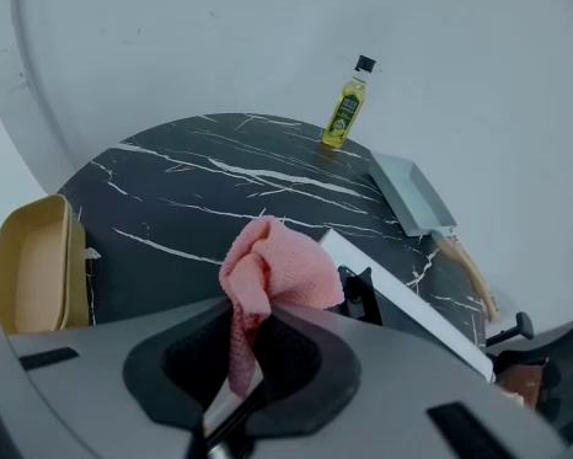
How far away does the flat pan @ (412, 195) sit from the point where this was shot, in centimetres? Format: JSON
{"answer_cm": 40.4}

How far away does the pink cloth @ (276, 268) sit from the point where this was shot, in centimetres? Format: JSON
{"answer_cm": 10.2}

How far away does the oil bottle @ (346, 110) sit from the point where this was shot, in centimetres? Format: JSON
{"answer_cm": 34.8}

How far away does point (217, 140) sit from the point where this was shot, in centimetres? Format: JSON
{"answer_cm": 31.9}

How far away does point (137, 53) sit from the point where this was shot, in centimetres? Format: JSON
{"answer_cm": 26.5}

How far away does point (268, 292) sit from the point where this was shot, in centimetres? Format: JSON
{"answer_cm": 10.2}

